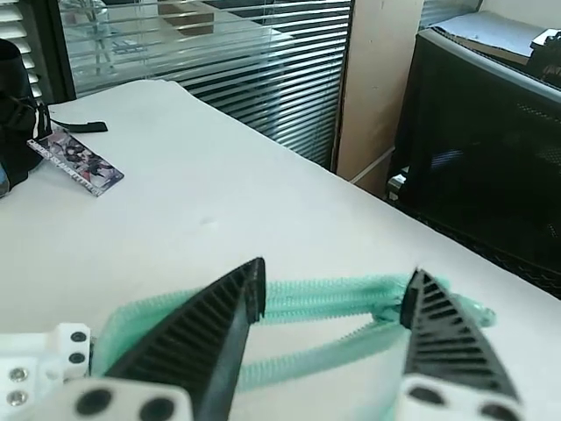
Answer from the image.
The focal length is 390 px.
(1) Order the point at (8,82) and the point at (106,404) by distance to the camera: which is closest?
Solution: The point at (106,404).
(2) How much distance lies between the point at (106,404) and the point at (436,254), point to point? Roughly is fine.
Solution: Around 15 in.
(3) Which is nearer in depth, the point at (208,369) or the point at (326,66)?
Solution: The point at (208,369).
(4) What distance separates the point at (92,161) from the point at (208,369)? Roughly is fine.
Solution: Around 17 in.
